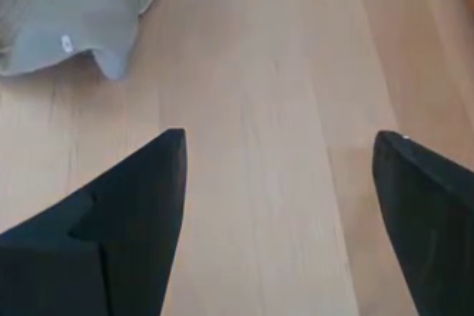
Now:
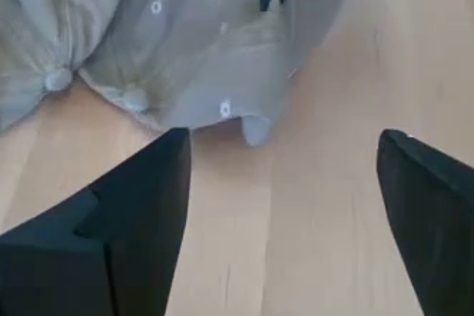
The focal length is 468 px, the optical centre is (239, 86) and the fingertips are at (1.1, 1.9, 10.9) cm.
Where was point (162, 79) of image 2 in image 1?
[6, 23]
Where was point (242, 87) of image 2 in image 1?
[83, 20]
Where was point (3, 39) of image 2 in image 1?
out of view
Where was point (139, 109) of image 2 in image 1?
out of view
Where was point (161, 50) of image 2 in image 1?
out of view
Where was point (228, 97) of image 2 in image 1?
[68, 32]
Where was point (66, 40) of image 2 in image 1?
out of view
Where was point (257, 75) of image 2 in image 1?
[97, 4]
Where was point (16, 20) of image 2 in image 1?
out of view
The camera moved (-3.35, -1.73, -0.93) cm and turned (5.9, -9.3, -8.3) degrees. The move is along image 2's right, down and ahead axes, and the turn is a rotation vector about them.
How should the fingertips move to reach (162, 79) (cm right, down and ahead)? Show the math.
In image 1: (6, 23)
Lens distortion: small
Corrected for the turn = (6, 23) rotated by (-5.9, 9.3, 8.3) degrees = (103, 49)
Parallax in x = 103 - 162 = -59 px
Pixels from centre = 103 - 239 = -136 px
Depth = (focal length * move right - pixels from centre * move ahead) / parallax = (468 * (-3.35) - (-136) * (-0.93)) / (-59) = (-1567.8 - 126.48) / (-59) = -1694.28 / (-59) = 28.7 cm
Right of the camera = (x - centre x) * depth / focal length = (162 - 239) * 28.7 / 468 = -4.7 cm
Down from the camera = (y - centre y) * depth / focal length = (79 - 86) * 28.7 / 468 = -0.4 cm
From the fingertips = (right, down, depth) - fingertips = (-4.7, -0.4, 28.7) - (1.1, 1.9, 10.9) = (-5.8, -2.3, 17.8) cm
If I closed now, would that point be between the fingertips? no
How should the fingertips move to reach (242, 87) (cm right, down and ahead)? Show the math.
In image 1: (83, 20)
Lens distortion: small
Corrected for the turn = (83, 20) rotated by (-5.9, 9.3, 8.3) degrees = (172, 55)
Parallax in x = 172 - 242 = -70 px
Pixels from centre = 172 - 239 = -67 px
Depth = (focal length * move right - pixels from centre * move ahead) / parallax = (468 * (-3.35) - (-67) * (-0.93)) / (-70) = (-1567.8 - 62.31) / (-70) = -1630.11 / (-70) = 23.3 cm
Right of the camera = (x - centre x) * depth / focal length = (242 - 239) * 23.3 / 468 = 0.1 cm
Down from the camera = (y - centre y) * depth / focal length = (87 - 86) * 23.3 / 468 = 0.0 cm
From the fingertips = (right, down, depth) - fingertips = (0.1, 0.0, 23.3) - (1.1, 1.9, 10.9) = (-1.0, -1.9, 12.4) cm
If I closed now, would that point be between the fingertips? no
